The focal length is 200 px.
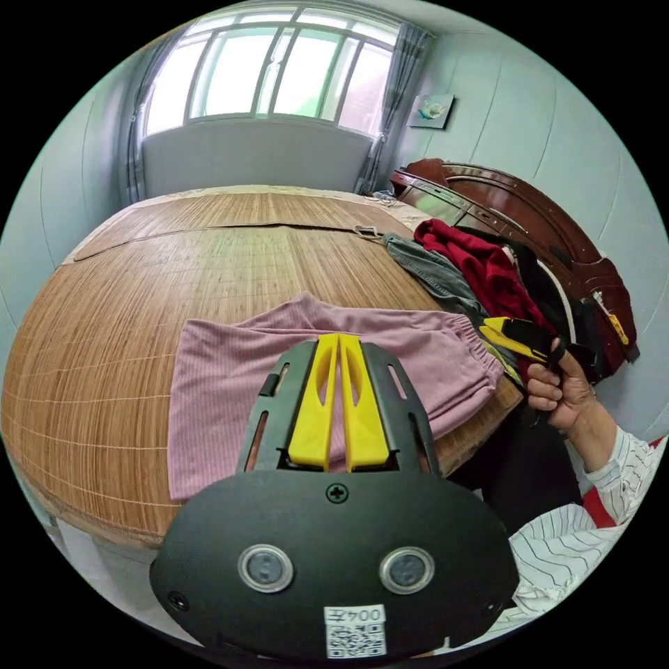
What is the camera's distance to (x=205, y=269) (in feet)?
1.35

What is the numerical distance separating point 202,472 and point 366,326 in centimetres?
33.4

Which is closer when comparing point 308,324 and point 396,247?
point 308,324

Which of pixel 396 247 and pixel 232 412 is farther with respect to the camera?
pixel 396 247

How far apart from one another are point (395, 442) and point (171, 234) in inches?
33.89

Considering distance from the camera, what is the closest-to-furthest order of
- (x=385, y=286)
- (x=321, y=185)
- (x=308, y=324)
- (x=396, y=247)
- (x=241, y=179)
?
(x=308, y=324), (x=385, y=286), (x=396, y=247), (x=241, y=179), (x=321, y=185)

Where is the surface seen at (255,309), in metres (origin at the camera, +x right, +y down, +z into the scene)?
(-0.158, -0.061, 0.364)

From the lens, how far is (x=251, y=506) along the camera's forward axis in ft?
0.13

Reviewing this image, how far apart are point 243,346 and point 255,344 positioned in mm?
17

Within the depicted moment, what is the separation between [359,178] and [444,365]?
95.83 inches

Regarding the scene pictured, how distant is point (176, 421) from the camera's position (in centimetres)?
17.9

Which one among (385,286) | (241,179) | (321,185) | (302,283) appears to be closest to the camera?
(302,283)

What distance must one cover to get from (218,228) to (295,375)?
29.54 inches

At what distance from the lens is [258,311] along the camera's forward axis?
36.2cm

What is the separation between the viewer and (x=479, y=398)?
30.1cm

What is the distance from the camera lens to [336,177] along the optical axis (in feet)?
5.83

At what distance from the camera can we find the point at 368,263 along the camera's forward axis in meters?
0.59

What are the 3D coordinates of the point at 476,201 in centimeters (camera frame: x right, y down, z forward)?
(106.6, -104.9, 103.7)

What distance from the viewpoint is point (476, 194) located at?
1021 mm

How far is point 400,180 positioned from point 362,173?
543 millimetres

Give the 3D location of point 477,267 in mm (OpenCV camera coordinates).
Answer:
(410, -210, 463)

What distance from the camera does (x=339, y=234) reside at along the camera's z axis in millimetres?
706
